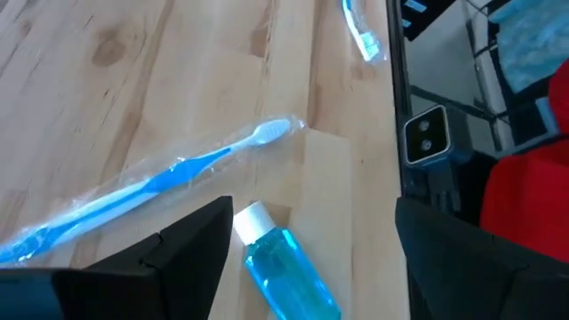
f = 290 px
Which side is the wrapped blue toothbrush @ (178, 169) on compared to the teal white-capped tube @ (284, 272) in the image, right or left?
Left
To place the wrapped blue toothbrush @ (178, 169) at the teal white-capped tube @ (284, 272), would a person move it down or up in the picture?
Down
